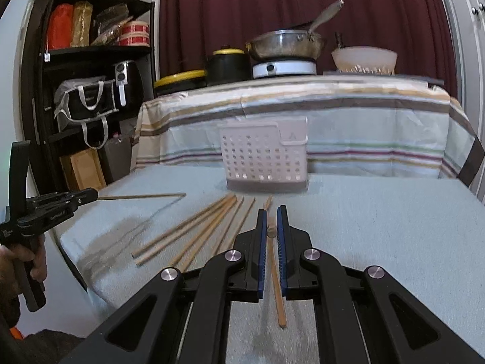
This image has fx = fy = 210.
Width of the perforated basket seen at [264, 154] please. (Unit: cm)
17.9 cm
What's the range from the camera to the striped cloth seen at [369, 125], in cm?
49.7 cm, roughly.
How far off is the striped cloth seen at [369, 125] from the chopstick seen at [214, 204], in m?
I'd say 0.427 m.
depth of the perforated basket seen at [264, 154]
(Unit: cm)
40.6 cm or so.
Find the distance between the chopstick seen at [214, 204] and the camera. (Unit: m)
Somewhere near 0.384 m.
